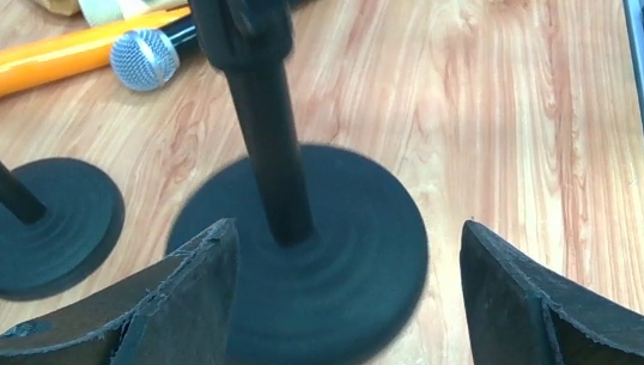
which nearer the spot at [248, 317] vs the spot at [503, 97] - The spot at [248, 317]
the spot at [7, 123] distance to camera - 17 inches
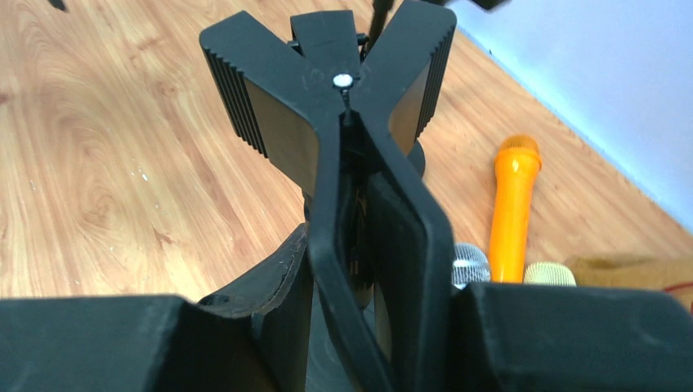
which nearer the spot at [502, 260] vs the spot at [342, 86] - The spot at [342, 86]
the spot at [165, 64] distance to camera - 17 inches
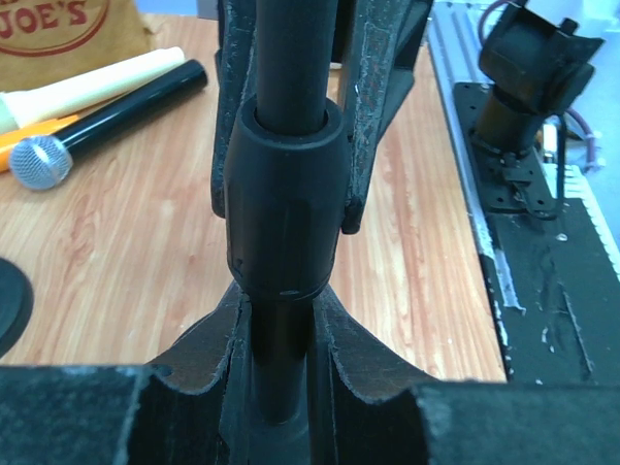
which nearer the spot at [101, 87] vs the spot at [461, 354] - The spot at [461, 354]
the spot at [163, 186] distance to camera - 17 inches
